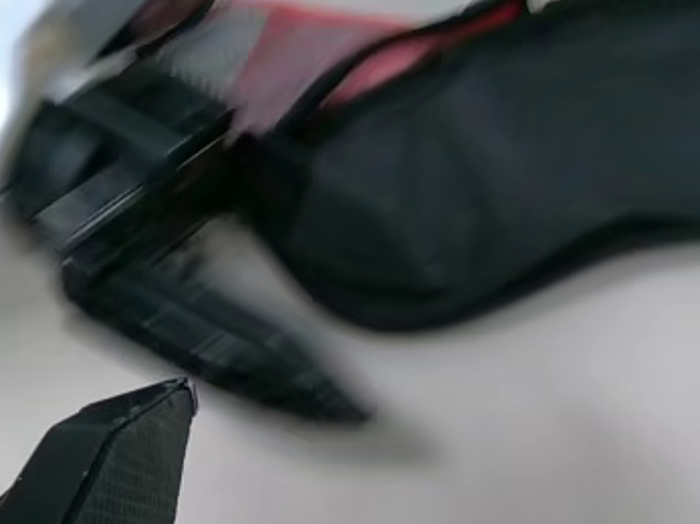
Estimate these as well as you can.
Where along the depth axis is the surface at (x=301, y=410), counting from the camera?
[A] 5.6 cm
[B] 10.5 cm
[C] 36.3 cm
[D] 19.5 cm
D

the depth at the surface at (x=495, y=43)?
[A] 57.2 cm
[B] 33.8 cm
B

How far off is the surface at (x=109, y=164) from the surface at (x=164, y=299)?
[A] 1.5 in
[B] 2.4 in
A

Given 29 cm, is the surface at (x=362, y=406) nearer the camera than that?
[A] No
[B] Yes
B

